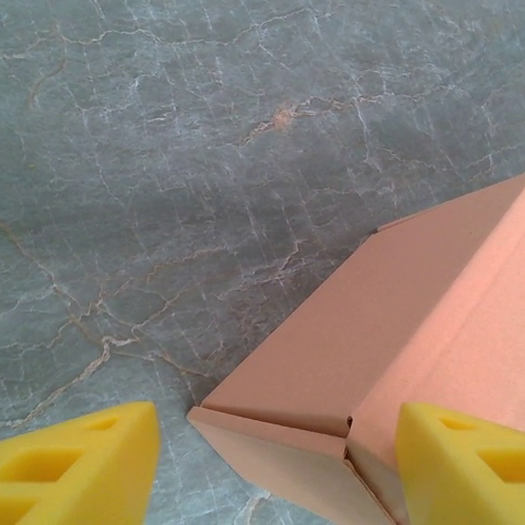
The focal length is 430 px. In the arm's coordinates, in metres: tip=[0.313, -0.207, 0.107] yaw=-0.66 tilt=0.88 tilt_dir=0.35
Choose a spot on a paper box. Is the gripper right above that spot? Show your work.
Paper box: at (452, 317)
Going straight down, the gripper lands at: (149, 403)
Offset right in the picture ≈ 0.052 m
Offset up in the picture ≈ 0.025 m
Picture right, in the arm's axes = (cos(yaw), sin(yaw)) = (cos(-0.66), sin(-0.66)) = (0.790, -0.613)
Picture up, in the arm's axes = (-sin(yaw), cos(yaw)) = (0.613, 0.790)
Move = offset right × picture right + offset up × picture up = 0.052 × (0.790, -0.613) + 0.025 × (0.613, 0.790) = (0.056, -0.012) m
Target = tip + move = (0.313, -0.207) + (0.056, -0.012) = (0.369, -0.219) m
Length of the move = √(0.056² + (-0.012)²) = 0.057 m
Lined up (within 0.02 m)? 0.057 ≥ 0.02, so no
